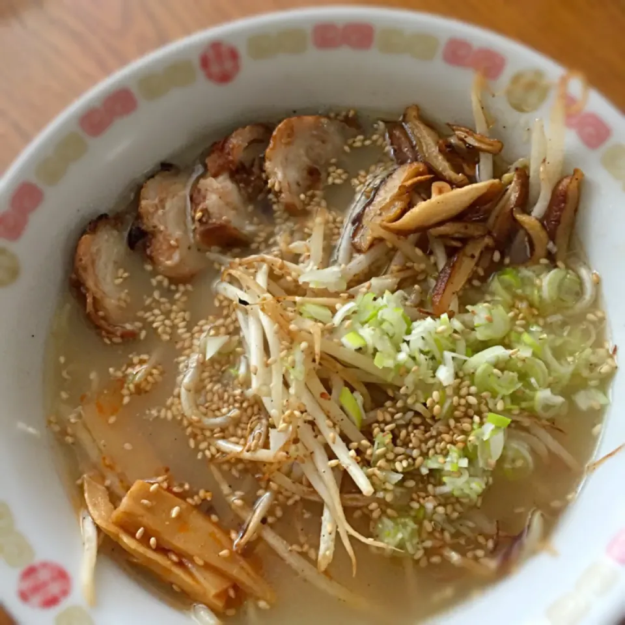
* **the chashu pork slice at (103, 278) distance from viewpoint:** 33.2 cm
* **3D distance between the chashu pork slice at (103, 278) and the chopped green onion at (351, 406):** 9.7 cm
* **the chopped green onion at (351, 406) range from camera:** 30.7 cm
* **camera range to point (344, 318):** 31.2 cm
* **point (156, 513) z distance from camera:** 30.4 cm
